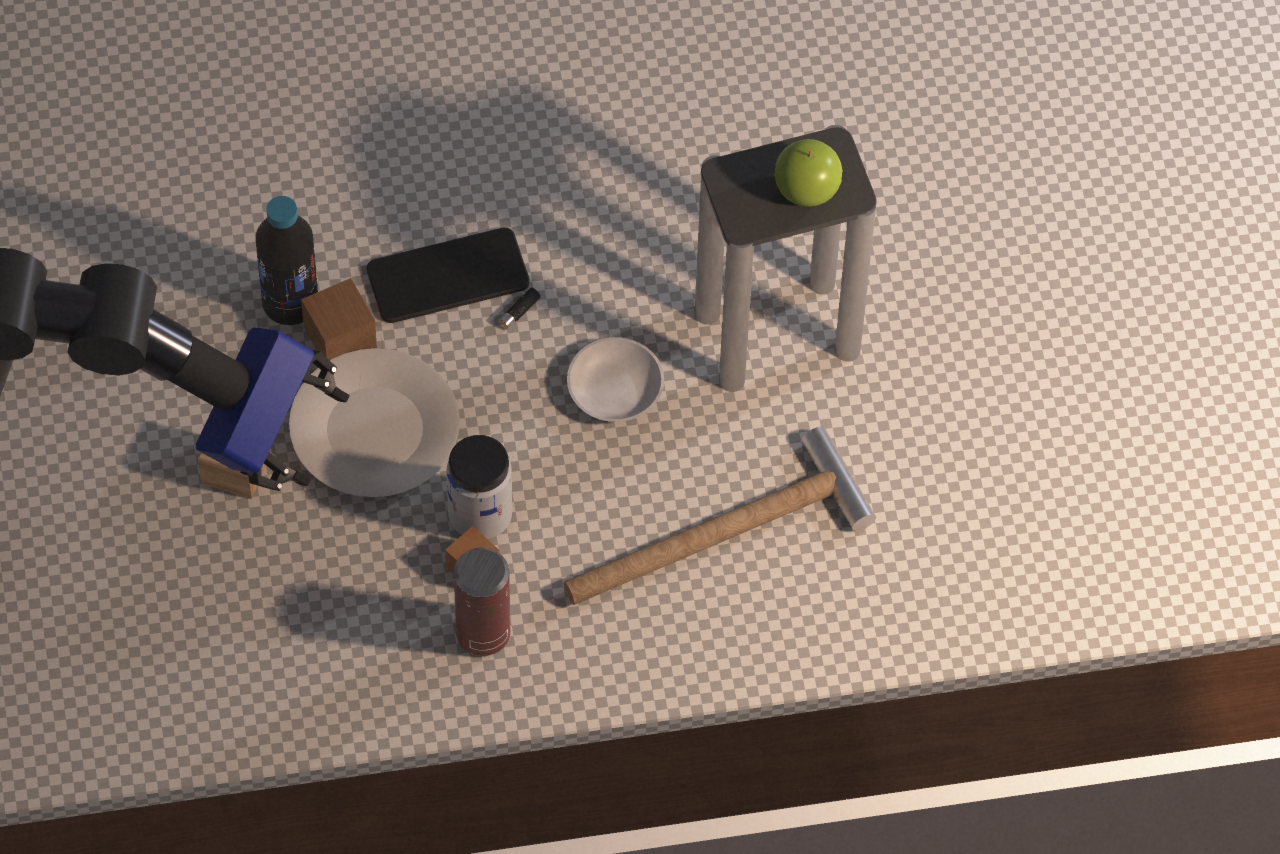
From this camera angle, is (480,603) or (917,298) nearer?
(480,603)

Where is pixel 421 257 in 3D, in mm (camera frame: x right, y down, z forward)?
(-222, -172, 4982)

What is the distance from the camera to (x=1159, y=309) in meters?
4.974

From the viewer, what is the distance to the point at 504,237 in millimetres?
4995

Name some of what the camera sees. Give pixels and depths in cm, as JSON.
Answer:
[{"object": "cube", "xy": [339, 320], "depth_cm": 489.0}, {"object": "bowl", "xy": [615, 379], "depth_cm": 492.0}]

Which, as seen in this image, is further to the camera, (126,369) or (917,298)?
(917,298)

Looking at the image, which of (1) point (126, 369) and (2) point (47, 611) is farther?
(2) point (47, 611)

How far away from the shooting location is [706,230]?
4.802 meters

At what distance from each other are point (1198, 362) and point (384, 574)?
2.789 feet

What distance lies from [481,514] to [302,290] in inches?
12.24

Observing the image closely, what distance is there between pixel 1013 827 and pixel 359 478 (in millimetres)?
765

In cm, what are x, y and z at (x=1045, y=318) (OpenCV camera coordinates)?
(41.0, -11.0, 496.7)

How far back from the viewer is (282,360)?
4.442m

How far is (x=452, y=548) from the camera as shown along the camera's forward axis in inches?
188.45

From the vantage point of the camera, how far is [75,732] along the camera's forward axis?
472.5cm

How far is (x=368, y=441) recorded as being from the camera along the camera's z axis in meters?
4.882

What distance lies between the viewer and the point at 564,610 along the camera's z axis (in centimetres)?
479.7

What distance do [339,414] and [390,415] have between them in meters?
0.051
